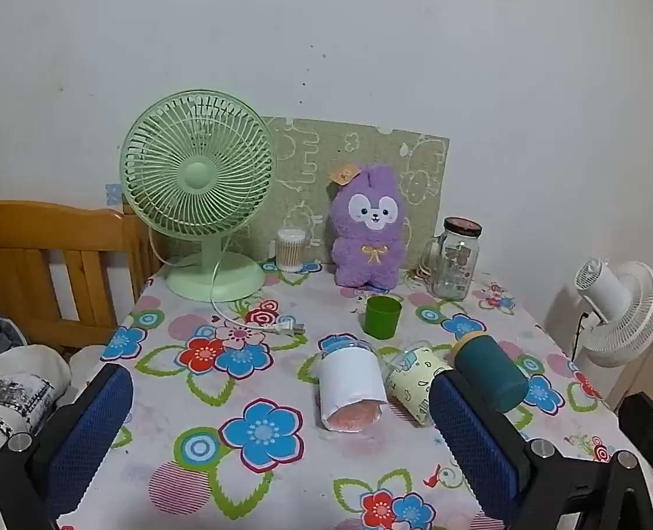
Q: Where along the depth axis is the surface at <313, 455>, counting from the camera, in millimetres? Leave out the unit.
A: 313
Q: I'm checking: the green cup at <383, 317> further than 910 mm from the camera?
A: No.
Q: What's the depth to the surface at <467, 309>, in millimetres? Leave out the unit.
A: 621
